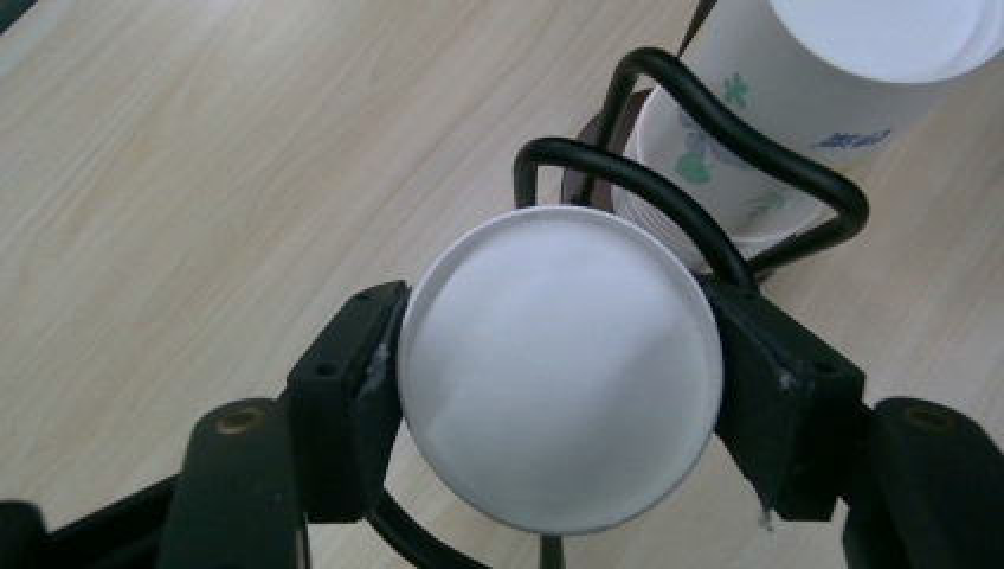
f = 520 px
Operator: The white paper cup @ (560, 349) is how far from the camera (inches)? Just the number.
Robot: 3.3
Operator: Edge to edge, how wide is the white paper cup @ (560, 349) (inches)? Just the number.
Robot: 2.0
